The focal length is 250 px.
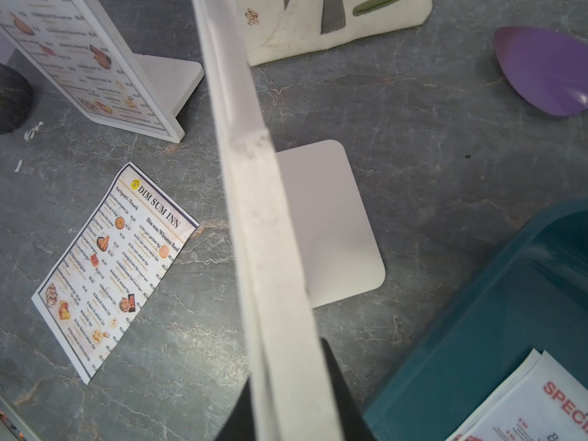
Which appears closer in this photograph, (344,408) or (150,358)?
(344,408)

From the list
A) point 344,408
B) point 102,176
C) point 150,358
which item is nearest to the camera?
point 344,408

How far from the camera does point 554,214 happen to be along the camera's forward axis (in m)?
0.15

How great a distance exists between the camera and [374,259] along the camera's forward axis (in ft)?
0.77

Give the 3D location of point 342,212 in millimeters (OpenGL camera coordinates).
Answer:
(49, 8, -249)

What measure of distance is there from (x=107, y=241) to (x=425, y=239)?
1.194 ft

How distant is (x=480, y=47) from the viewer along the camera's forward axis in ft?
0.82

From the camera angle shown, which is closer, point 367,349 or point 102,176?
point 367,349

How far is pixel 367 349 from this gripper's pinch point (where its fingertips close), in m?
0.16

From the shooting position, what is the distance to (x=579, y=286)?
195 millimetres

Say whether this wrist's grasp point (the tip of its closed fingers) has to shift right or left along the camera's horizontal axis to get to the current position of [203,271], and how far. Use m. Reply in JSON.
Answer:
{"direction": "left", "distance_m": 0.100}

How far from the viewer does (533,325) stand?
0.20 m

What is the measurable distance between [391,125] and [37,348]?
482mm

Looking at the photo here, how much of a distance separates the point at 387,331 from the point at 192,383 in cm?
19.9

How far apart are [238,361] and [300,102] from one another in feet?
0.88

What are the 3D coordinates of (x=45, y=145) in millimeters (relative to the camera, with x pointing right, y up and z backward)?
(-373, 105, -364)

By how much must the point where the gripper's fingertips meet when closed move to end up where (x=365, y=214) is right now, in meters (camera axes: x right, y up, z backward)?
(0.071, 0.054, -0.149)

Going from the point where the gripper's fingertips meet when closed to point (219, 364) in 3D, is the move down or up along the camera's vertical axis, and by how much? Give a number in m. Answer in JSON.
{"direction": "down", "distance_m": 0.086}

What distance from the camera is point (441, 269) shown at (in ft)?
0.73

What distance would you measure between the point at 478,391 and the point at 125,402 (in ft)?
1.10

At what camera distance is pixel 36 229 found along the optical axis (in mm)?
338

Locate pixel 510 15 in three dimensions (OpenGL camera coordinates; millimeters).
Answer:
(222, 196, -250)

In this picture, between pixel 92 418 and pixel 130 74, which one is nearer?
pixel 130 74

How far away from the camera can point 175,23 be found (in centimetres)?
35.1

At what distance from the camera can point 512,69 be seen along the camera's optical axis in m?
0.23

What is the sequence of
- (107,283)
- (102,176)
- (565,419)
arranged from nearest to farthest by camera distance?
(565,419)
(107,283)
(102,176)

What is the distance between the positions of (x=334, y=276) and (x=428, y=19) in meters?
0.28
